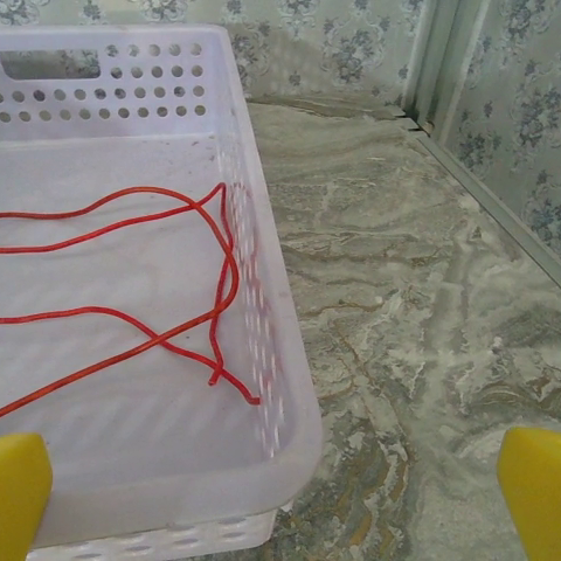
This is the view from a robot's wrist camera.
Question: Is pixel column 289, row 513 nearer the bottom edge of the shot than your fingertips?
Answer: Yes.

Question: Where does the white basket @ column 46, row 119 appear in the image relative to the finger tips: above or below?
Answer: Above.

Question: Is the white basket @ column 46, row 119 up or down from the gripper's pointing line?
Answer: Up.

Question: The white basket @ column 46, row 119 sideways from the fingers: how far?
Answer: Left 0.165 metres.

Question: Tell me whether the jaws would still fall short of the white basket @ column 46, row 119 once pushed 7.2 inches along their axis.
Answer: Yes.

